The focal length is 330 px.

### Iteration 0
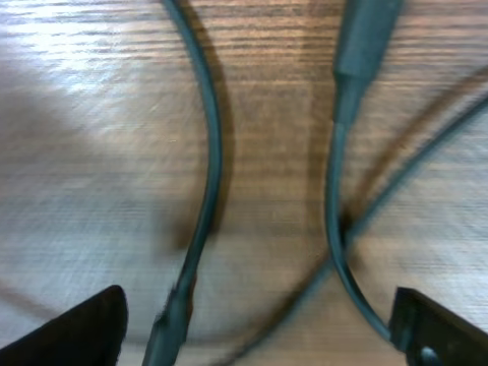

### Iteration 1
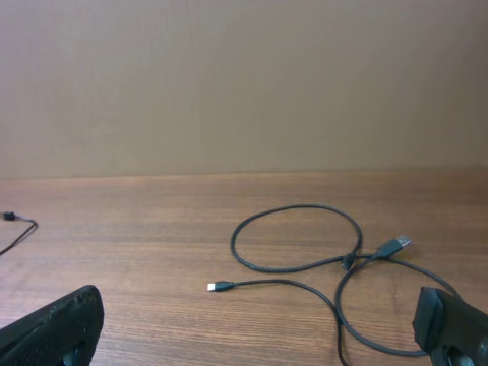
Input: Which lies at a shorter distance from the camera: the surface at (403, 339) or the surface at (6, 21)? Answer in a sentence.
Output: Checking the surface at (403, 339) against the surface at (6, 21), the one with less depth is the surface at (403, 339).
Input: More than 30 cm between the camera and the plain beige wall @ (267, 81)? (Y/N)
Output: Y
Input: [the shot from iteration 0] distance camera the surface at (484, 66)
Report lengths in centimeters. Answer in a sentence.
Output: The surface at (484, 66) lies at roughly 8.7 cm from the camera.
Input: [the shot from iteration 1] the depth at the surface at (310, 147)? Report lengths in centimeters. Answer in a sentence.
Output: The surface at (310, 147) has a depth from the camera of 61.1 cm.
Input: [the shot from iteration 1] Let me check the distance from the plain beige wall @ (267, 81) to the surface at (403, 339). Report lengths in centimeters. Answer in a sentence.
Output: The surface at (403, 339) lies at a distance from the plain beige wall @ (267, 81) of about 44.0 cm.
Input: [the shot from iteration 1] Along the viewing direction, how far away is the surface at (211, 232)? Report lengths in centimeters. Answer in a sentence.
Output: The depth of the surface at (211, 232) is 47.8 cm.
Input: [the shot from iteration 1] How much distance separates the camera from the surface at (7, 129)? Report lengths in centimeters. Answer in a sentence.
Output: The surface at (7, 129) has a depth from the camera of 73.5 cm.
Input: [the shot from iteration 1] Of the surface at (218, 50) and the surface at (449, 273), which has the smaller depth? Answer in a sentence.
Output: For the surface at (218, 50) versus the surface at (449, 273), closer to the camera is the surface at (449, 273).
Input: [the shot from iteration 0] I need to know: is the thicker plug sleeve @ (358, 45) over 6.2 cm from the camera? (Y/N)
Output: Y
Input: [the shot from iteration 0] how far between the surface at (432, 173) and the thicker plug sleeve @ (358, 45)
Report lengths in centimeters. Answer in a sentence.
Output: The 3D distance between the surface at (432, 173) and the thicker plug sleeve @ (358, 45) comes to 4.5 cm.
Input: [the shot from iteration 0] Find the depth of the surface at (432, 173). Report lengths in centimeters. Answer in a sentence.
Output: The surface at (432, 173) has a depth from the camera of 9.7 cm.
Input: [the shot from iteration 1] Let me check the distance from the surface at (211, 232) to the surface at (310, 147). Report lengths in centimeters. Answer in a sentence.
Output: The real-world distance between the surface at (211, 232) and the surface at (310, 147) is approximately 25.7 cm.
